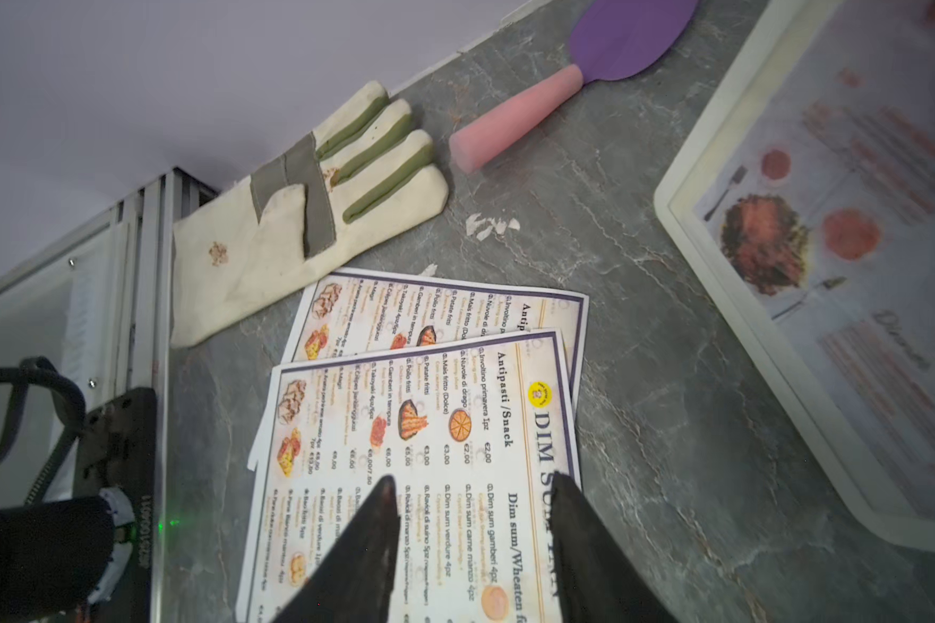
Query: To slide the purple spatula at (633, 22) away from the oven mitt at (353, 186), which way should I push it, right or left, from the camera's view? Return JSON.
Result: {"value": "right"}
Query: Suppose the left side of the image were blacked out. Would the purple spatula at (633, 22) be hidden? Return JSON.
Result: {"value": "no"}
